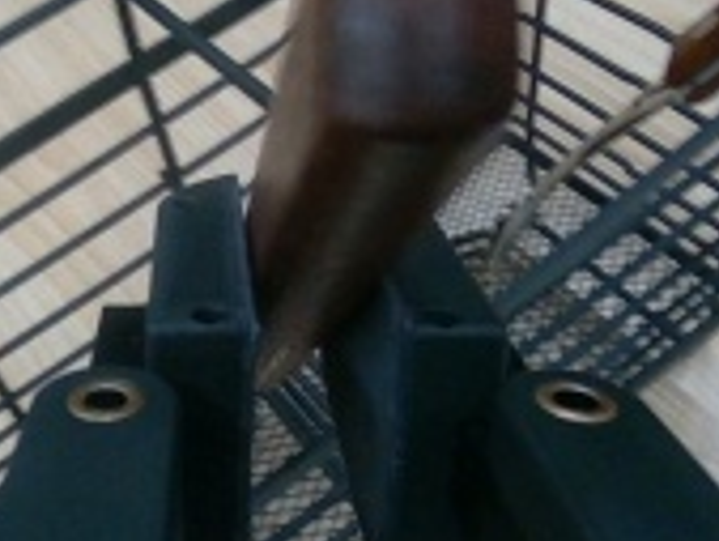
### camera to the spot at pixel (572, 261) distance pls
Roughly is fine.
It's roughly 14 cm from the lens.

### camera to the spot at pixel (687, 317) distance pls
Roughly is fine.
It's roughly 27 cm from the lens.

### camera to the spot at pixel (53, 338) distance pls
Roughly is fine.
It's roughly 29 cm from the lens.

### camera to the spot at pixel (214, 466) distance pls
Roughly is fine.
It's roughly 8 cm from the lens.

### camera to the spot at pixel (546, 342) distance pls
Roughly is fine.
It's roughly 27 cm from the lens.

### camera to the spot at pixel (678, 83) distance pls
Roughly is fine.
It's roughly 18 cm from the lens.

